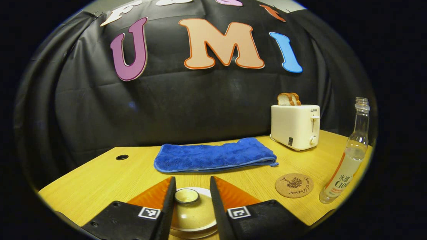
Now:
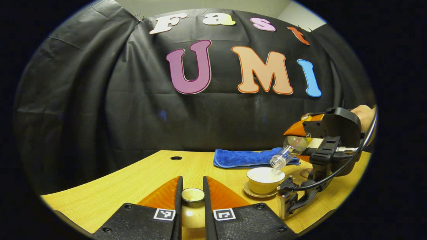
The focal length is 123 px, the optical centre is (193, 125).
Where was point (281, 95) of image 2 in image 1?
[248, 69]
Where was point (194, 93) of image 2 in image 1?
[135, 78]
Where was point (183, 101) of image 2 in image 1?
[127, 89]
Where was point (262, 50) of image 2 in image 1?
[222, 22]
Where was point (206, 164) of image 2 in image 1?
[147, 165]
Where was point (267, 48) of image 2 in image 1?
[229, 20]
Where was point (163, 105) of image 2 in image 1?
[107, 97]
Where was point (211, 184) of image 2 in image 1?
moved
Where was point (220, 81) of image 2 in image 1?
[164, 59]
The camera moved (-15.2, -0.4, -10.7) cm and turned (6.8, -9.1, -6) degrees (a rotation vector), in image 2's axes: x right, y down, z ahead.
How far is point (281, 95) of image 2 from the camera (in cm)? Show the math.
Match in image 1: (248, 69)
Lens distortion: too large to triangulate
Depth by eye: about 51.5 cm
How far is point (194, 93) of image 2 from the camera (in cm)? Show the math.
Match in image 1: (135, 78)
Lens distortion: too large to triangulate
Depth by eye: about 60.9 cm
